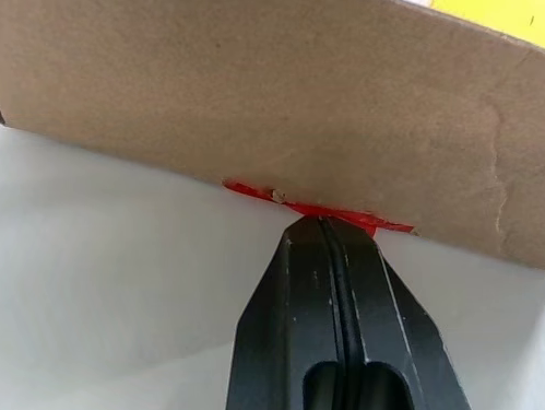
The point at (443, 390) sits 5.6 cm from the camera.
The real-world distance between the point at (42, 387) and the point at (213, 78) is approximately 6.7 cm.
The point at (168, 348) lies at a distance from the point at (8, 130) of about 6.1 cm.
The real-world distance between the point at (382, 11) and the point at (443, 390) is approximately 4.8 cm.
